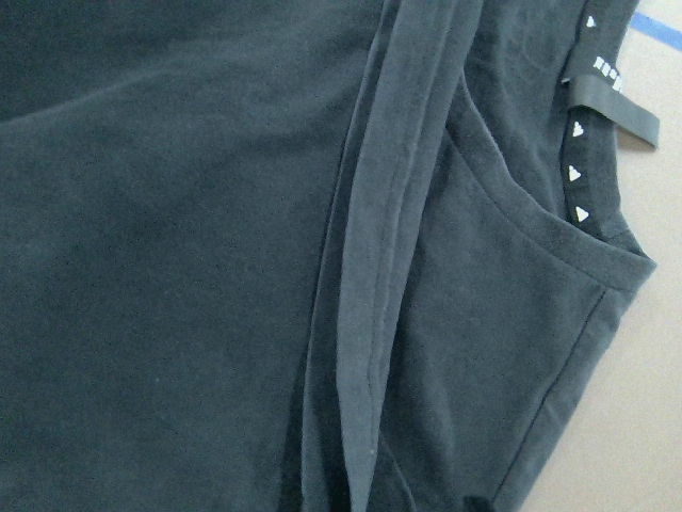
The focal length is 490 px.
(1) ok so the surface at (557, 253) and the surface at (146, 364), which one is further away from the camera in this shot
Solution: The surface at (557, 253) is farther.
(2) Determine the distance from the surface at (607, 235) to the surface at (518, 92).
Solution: Best guess: 0.075 m.
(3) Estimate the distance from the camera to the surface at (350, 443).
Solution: 0.172 m or so.
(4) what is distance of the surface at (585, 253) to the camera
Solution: Estimated at 0.210 m.
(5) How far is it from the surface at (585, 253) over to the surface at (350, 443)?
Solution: Roughly 0.126 m in a straight line.
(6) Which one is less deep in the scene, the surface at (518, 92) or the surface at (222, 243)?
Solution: The surface at (222, 243) is in front.
